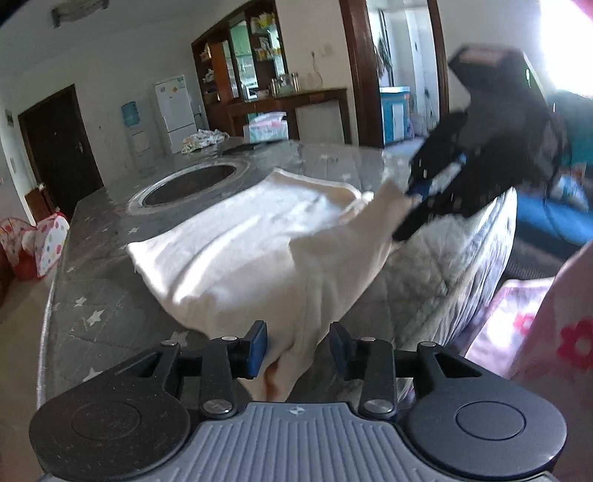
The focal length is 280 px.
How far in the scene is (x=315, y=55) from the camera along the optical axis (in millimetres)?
2034

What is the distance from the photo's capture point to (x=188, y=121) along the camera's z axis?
3517 mm

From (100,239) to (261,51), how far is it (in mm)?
3258

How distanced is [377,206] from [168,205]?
1.353 feet

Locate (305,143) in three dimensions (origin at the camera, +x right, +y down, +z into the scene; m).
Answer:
(0.019, -0.318, 0.702)

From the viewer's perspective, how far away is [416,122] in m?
3.235

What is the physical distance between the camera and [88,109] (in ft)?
8.947

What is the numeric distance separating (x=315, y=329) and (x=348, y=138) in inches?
97.61

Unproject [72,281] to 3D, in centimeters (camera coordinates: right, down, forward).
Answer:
(-35.0, 3.3, 31.8)

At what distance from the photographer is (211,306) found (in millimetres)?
202

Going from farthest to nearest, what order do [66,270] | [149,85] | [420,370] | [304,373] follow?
[149,85], [66,270], [304,373], [420,370]

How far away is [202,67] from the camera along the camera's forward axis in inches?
137.72

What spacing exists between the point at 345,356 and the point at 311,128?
2.890 metres

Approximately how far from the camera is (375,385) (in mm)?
68

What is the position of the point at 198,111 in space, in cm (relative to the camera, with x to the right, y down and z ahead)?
(-160.0, -238.0, 375.0)

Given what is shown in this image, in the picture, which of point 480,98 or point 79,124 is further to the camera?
point 79,124

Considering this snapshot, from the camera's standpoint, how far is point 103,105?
112.94 inches

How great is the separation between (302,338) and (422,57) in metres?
4.484

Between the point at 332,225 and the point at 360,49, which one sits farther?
the point at 360,49

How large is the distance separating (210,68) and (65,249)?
4.383 meters

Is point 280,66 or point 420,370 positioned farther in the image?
point 280,66

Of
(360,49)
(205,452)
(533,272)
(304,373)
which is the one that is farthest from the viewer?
(360,49)

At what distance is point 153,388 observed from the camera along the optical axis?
0.061 m
